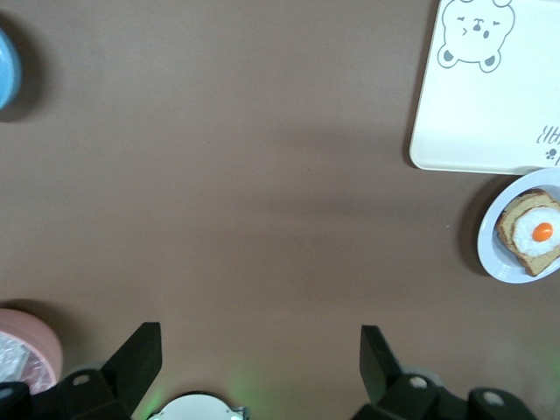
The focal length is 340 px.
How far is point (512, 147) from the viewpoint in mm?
565

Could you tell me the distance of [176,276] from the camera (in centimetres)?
56.4

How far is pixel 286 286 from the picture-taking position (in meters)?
0.599

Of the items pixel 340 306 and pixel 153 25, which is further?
pixel 340 306

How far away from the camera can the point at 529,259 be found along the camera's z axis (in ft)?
1.966

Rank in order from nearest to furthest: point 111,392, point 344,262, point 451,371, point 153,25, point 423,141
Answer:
point 111,392, point 153,25, point 423,141, point 344,262, point 451,371

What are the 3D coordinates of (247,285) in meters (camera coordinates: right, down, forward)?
(-0.062, 0.124, 0.588)

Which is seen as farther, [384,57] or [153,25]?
[384,57]

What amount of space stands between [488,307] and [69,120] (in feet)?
2.650

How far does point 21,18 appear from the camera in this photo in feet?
1.371

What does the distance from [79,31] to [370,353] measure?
0.509 meters

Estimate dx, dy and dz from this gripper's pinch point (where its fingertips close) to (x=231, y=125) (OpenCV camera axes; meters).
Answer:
(-0.064, -0.191, 0.330)

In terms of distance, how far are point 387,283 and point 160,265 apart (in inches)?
15.82

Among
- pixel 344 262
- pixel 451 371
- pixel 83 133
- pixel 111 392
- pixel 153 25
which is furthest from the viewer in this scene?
pixel 451 371

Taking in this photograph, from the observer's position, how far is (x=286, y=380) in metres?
0.673

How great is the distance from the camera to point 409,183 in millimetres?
563

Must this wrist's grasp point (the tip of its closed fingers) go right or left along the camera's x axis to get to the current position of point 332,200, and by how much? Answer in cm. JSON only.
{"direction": "right", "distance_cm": 9.2}

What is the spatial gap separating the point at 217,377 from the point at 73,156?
464 mm

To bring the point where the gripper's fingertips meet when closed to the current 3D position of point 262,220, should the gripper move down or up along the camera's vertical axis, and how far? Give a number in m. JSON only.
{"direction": "up", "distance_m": 0.052}

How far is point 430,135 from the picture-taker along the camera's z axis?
53.8 cm

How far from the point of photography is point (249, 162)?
0.516 meters

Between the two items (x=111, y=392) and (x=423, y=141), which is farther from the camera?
(x=423, y=141)

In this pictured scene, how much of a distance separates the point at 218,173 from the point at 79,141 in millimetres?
198

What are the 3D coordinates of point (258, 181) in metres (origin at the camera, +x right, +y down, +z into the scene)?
(-0.038, -0.050, 0.528)

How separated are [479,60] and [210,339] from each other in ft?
2.095

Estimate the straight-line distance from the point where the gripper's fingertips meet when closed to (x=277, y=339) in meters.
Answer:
0.503

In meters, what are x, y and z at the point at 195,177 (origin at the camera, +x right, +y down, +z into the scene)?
(-0.132, -0.055, 0.513)
